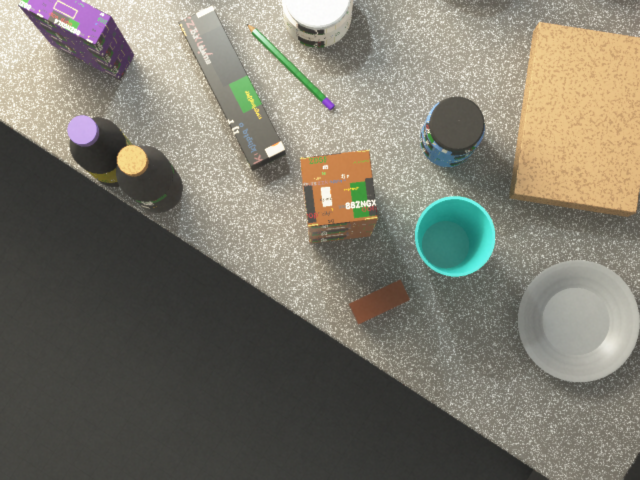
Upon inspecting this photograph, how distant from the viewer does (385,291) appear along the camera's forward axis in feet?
5.18

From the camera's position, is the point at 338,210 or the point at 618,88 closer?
the point at 338,210

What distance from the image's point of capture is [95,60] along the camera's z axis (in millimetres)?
1560

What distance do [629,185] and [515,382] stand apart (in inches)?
10.52

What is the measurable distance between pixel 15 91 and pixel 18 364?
810 mm

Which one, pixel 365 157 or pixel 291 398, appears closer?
pixel 365 157

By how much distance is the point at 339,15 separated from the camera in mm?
1538

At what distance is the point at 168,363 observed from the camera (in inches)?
91.25

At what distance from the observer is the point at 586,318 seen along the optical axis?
5.246 ft

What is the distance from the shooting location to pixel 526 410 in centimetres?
159.3

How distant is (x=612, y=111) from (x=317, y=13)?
36.4 cm

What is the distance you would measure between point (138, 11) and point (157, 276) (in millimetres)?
778

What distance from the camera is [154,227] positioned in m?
2.34

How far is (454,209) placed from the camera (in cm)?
154.8

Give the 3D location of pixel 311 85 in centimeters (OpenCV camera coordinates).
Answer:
(-1.0, -18.6, 161.8)

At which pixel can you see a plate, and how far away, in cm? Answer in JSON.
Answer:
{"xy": [578, 321], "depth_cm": 159.9}

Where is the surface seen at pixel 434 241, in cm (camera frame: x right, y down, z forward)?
(13.7, 0.2, 160.6)

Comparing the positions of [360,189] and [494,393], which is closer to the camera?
[360,189]
